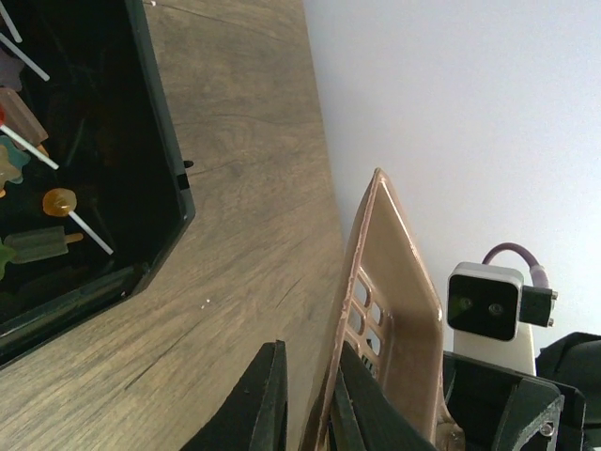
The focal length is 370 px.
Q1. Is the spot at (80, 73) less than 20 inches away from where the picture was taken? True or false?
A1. True.

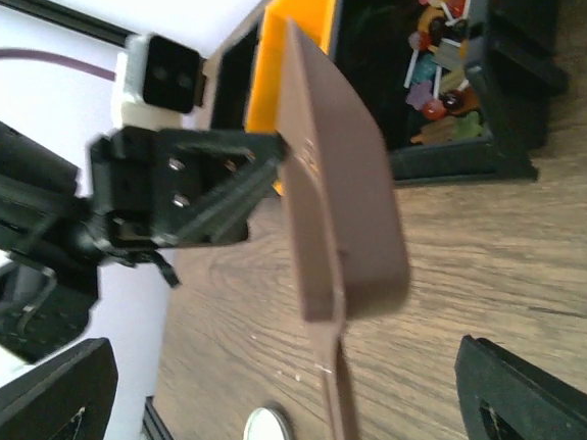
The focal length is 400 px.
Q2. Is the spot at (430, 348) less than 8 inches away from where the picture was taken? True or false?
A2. False.

